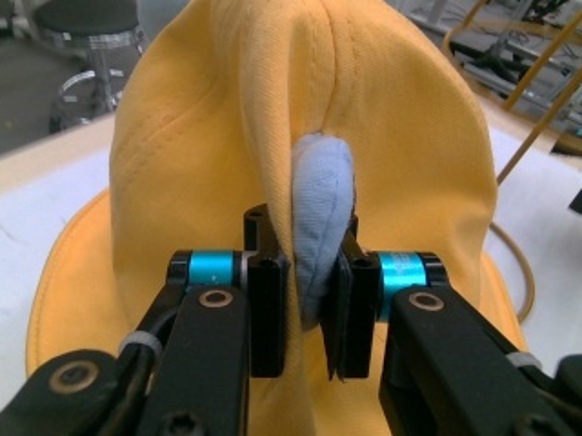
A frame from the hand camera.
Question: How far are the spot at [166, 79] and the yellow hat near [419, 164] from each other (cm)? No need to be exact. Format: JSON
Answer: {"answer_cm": 10}

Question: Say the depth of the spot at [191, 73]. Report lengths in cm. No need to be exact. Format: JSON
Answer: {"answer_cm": 16}

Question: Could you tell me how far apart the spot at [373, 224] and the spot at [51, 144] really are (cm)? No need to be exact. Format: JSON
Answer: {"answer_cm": 41}

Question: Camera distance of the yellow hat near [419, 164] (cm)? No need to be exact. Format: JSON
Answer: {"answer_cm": 15}

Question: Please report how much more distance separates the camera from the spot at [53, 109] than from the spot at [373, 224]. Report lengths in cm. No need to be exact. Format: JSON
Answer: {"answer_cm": 114}

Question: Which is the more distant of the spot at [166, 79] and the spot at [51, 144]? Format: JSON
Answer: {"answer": "spot at [51, 144]"}

